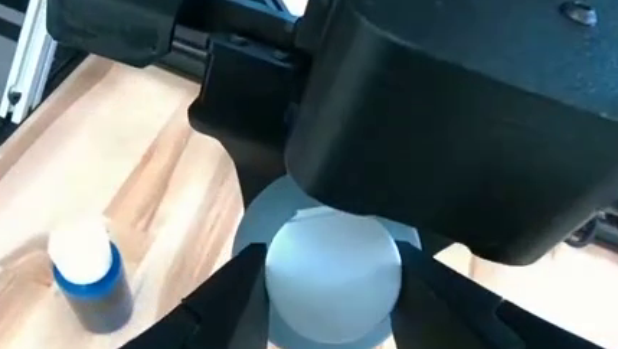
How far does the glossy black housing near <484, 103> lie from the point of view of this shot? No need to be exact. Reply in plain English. 57 mm.
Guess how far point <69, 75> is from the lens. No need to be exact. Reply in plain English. It's roughly 395 mm from the lens.
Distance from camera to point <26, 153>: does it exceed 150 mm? yes
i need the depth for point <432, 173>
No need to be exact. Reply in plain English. 67 mm, roughly.
